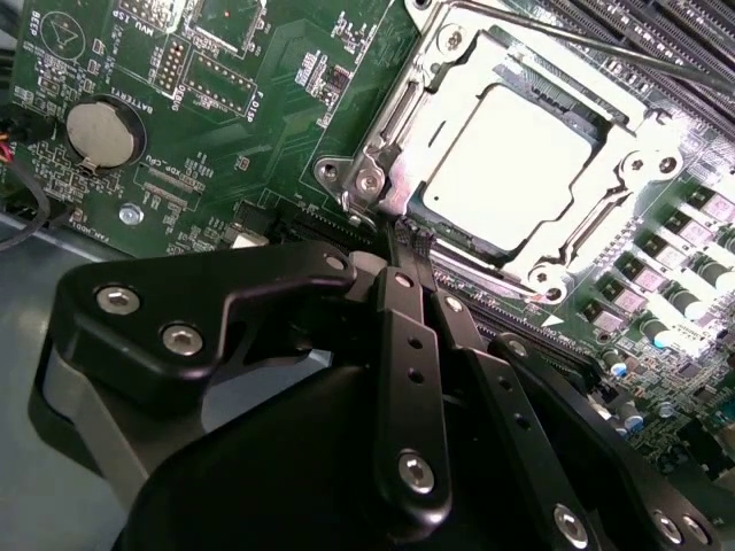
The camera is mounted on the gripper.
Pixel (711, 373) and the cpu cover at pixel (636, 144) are 11.4 cm apart.
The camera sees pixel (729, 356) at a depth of 18.3 cm.
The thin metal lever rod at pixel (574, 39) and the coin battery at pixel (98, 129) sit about 14.1 cm from each other.
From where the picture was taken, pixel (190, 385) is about 6.8 cm away.
